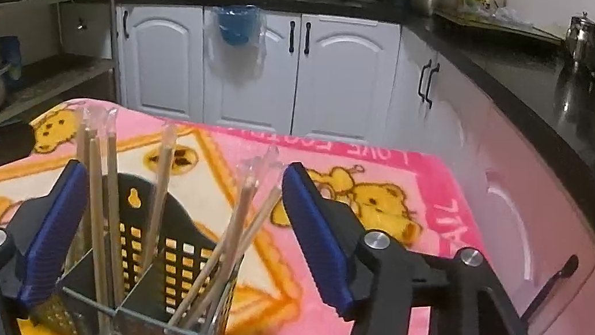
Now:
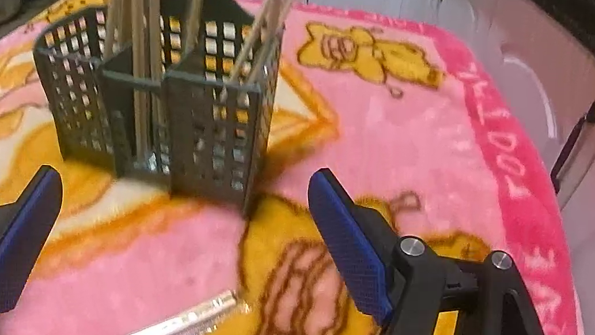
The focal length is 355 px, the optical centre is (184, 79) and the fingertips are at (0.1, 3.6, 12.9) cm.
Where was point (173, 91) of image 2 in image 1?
[128, 320]
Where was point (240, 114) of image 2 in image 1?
out of view
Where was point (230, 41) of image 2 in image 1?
[189, 256]
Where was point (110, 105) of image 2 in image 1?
[72, 309]
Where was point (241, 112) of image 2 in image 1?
out of view
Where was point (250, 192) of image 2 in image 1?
out of view
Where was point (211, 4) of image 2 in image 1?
[171, 222]
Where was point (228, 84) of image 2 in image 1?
[177, 328]
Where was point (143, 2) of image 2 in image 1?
[104, 207]
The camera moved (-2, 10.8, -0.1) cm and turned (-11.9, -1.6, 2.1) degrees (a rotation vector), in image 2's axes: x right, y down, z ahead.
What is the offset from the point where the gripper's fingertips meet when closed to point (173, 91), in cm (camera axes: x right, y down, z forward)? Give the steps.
Same point in image 1: (128, 320)
Lens distortion: too large to triangulate
Depth ~ 21.8 cm
Right of the camera = (x - centre x) * depth / focal length = (173 - 184) * 21.8 / 355 = -0.7 cm
Down from the camera = (y - centre y) * depth / focal length = (91 - 79) * 21.8 / 355 = 0.7 cm
From the fingertips = (right, down, depth) - fingertips = (-0.7, 0.7, 21.8) - (0.1, 3.6, 12.9) = (-0.8, -2.9, 8.9) cm
If I closed now, would that point be between the fingertips? no
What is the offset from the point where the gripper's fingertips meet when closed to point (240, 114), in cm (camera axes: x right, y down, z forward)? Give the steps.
Same point in image 1: out of view, so can't triangulate
Depth ~ 21.2 cm
Right of the camera = (x - centre x) * depth / focal length = (240 - 184) * 21.2 / 355 = 3.3 cm
Down from the camera = (y - centre y) * depth / focal length = (114 - 79) * 21.2 / 355 = 2.1 cm
From the fingertips = (right, down, depth) - fingertips = (3.3, 2.1, 21.2) - (0.1, 3.6, 12.9) = (3.2, -1.5, 8.3) cm
If I closed now, would that point be between the fingertips? no
